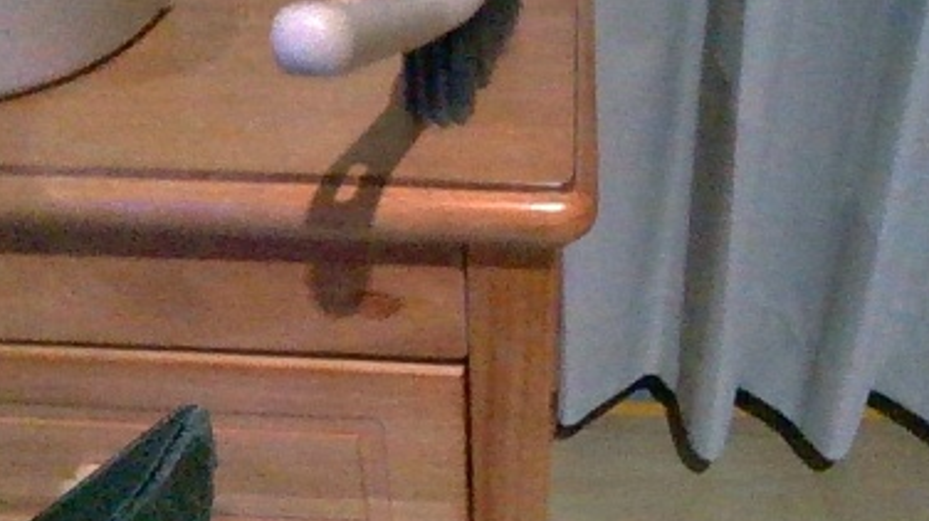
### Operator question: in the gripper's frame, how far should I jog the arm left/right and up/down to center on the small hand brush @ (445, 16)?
4.0 centimeters left; 5.0 centimeters down

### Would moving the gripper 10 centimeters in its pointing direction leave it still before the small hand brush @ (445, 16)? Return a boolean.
True

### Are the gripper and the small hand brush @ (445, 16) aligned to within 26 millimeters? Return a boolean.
False

